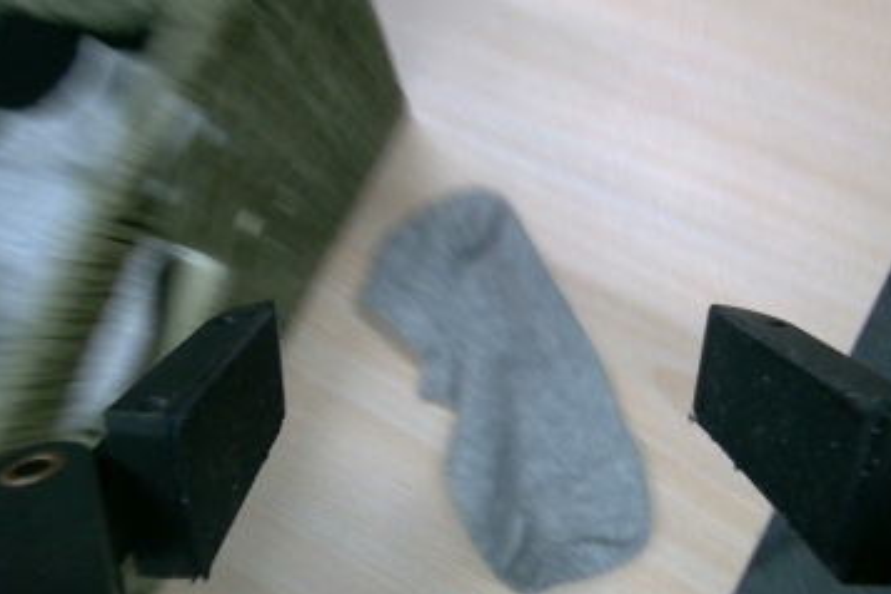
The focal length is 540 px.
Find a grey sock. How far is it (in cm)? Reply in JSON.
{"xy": [545, 470], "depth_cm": 20.2}
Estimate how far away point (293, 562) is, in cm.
21.2
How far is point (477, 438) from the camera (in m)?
0.207
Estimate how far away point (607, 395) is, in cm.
20.3
